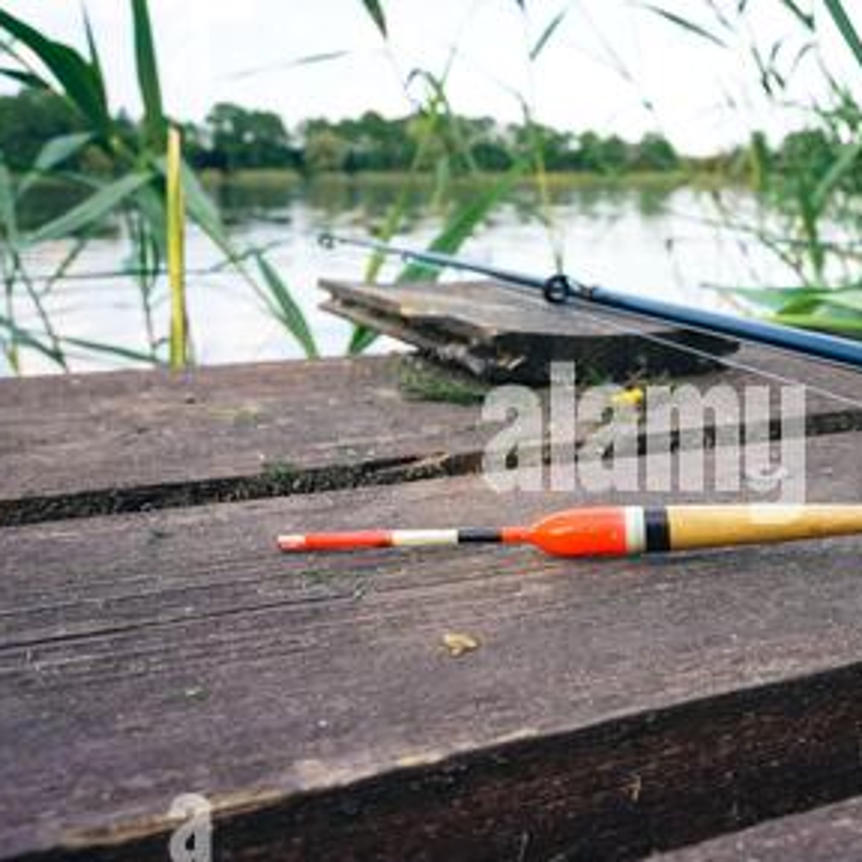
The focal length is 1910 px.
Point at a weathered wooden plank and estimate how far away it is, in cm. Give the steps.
Position in the image: (522, 333)
Endpoints: (324, 303), (734, 351)
Size in the image = √((734 - 324)² + (351 - 303)²) = 413 px
Real size ≈ 15.0 cm
Depth = focal length · real size / size in the image = 1910 · 15.0 / 413 = 69.4 cm
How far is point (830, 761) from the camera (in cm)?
44.8
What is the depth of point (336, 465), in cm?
58.9
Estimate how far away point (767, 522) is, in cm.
49.3
